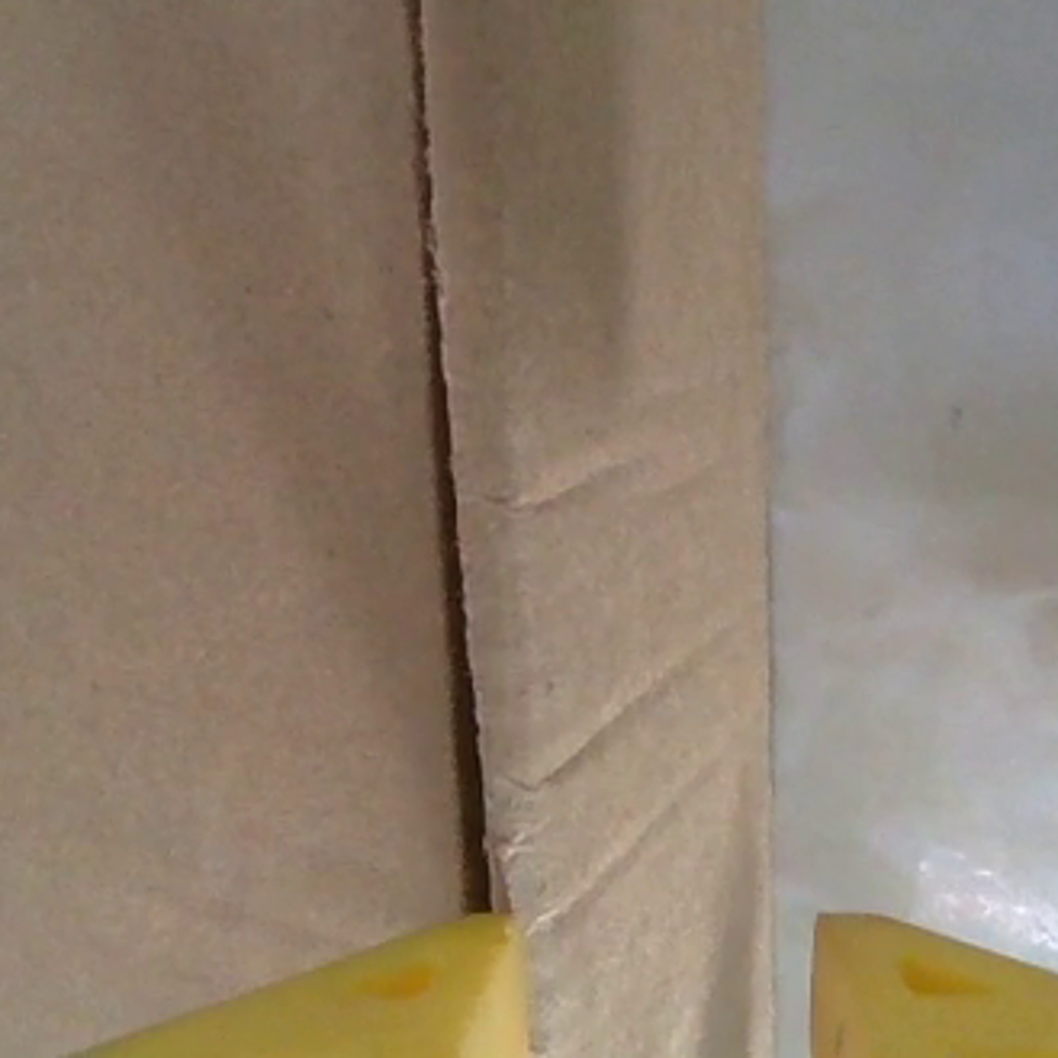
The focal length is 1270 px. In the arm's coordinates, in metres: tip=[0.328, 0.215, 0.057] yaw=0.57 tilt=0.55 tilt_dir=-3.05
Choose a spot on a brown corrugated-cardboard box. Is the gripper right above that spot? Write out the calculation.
Brown corrugated-cardboard box: at (200, 258)
Going straight down, the gripper lands at: (881, 750)
Error right in the image: about -0.036 m
Error up in the image: about 0.052 m
Image right, in the arm's axes = (cos(yaw), sin(yaw)) = (cos(0.57), sin(0.57)) = (0.842, 0.540)
Image up, in the arm's axes = (-sin(yaw), cos(yaw)) = (-0.540, 0.842)
Move = error right * image right + error up * image up = -0.036 * (0.842, 0.540) + 0.052 * (-0.540, 0.842) = (-0.058, 0.024) m
Goal = tip + move = (0.328, 0.215) + (-0.058, 0.024) = (0.270, 0.239) m
Length of the move = sqrt((-0.058)^2 + 0.024^2) = 0.063 m
Lined up (within 0.02 m)? 0.063 >= 0.02, so no
